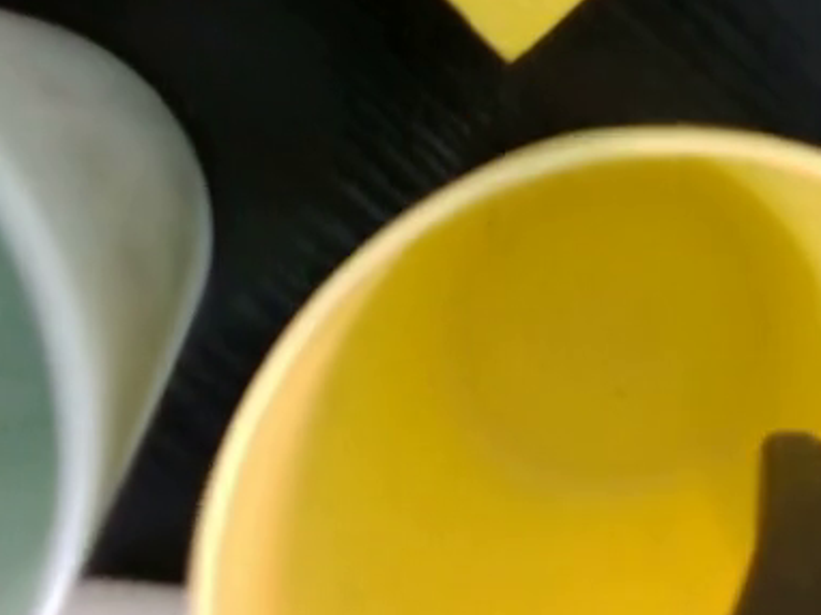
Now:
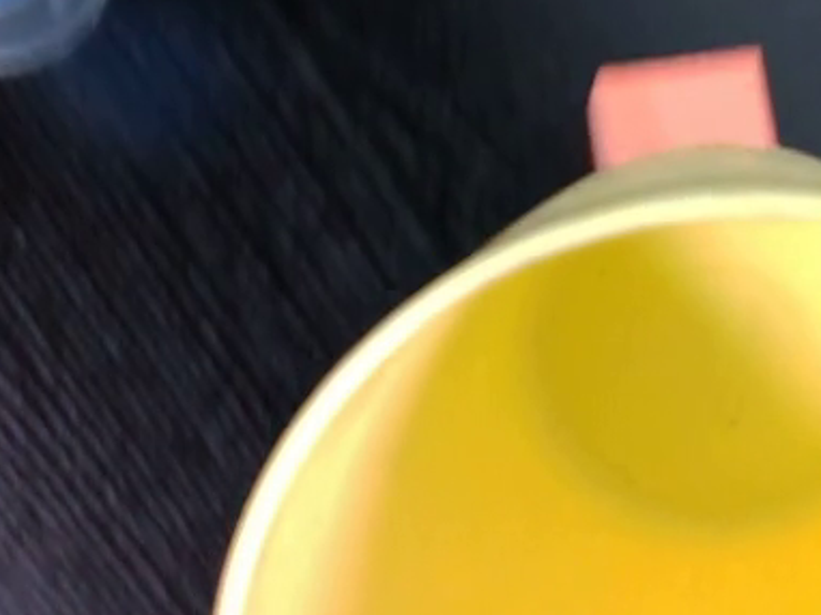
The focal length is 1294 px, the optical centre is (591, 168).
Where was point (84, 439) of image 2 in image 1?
out of view
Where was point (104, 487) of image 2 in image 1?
out of view
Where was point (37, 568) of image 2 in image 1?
out of view
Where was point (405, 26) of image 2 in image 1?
out of view
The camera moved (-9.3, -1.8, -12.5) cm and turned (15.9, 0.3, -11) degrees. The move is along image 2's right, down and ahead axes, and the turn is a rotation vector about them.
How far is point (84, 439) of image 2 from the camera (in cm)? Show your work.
Match in image 1: out of view, so can't triangulate
Estimated depth ≈ 30.1 cm
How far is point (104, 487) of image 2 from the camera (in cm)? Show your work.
Match in image 1: out of view, so can't triangulate
Estimated depth ≈ 30.0 cm
